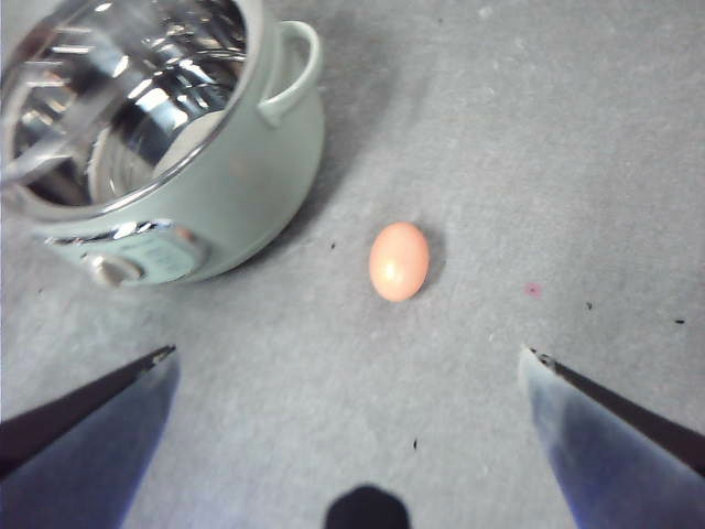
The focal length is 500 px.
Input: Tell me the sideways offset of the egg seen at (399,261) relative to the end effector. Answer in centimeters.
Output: right by 2.7 cm
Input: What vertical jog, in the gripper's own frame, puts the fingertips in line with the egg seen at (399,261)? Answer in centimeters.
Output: down by 5.1 cm
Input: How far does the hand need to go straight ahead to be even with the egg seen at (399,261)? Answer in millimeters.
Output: ~205 mm
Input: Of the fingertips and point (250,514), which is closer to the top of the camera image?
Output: the fingertips
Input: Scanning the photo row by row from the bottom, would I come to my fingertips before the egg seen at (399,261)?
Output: yes
